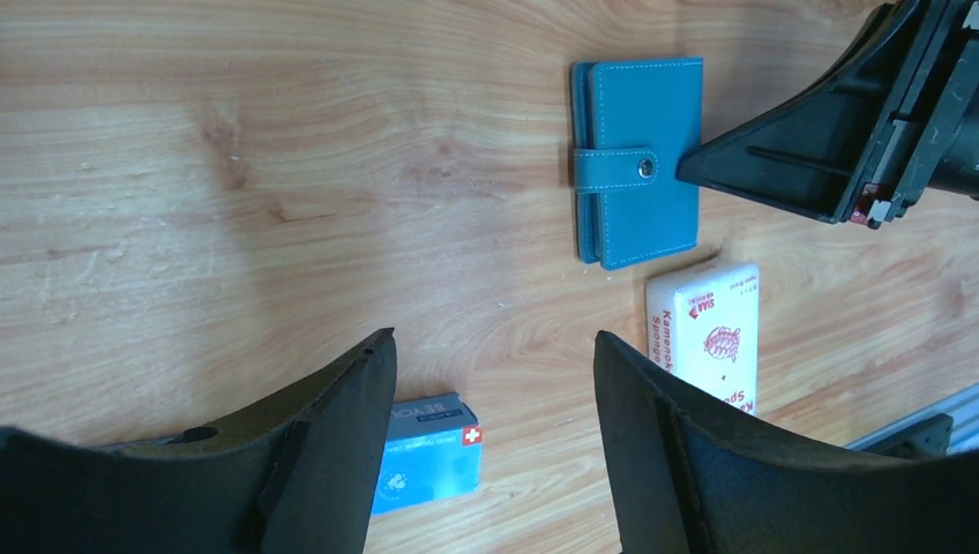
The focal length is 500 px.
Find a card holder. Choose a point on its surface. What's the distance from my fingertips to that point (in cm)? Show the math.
Where the fingertips would meet: at (493, 340), depth ≈ 14.9 cm
Card holder: at (634, 97), depth ≈ 24.9 cm
Ahead = object depth − fingertip depth = 24.9 − 14.9 = 10.0 cm
Right of the fingertips ≈ 7.0 cm
Down from the fingertips ≈ -11.0 cm
Total distance = √(ahead² + right² + down²) = √(10.0² + 7.0² + (-11.0)²) = 16.4 cm
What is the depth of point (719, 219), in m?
0.32
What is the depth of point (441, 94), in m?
0.23
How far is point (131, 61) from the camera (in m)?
0.17
